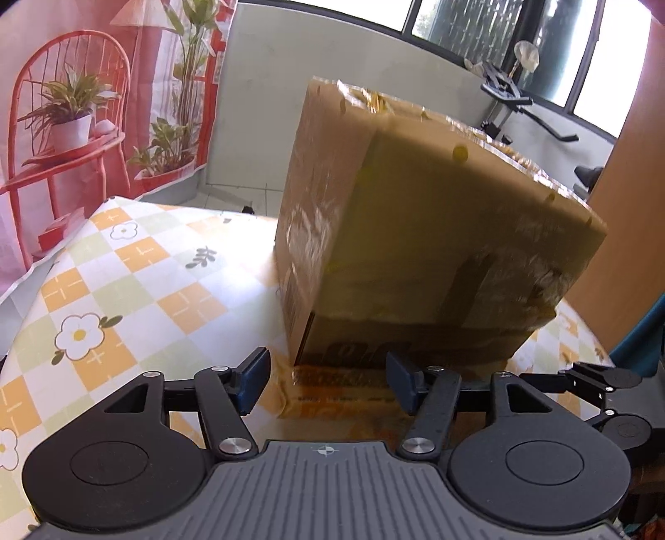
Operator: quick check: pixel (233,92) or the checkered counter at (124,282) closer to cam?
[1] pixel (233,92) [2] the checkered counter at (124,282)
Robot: 2
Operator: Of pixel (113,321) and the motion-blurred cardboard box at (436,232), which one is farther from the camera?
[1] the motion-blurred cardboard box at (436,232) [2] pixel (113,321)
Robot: 2
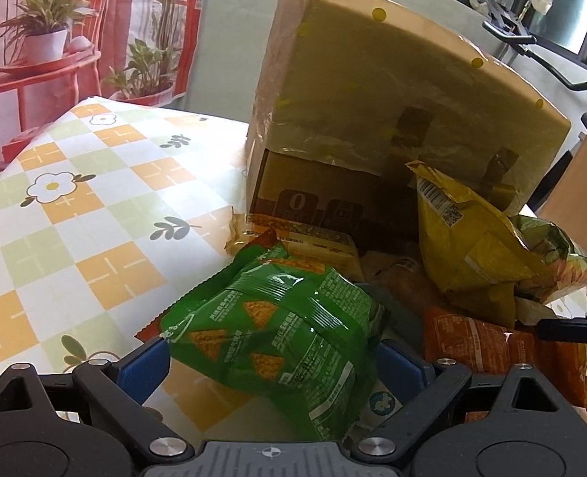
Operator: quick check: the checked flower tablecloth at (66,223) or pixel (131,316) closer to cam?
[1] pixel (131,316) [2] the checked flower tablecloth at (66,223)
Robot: 1
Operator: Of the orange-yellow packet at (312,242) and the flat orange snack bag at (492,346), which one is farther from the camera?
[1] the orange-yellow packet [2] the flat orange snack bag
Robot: 1
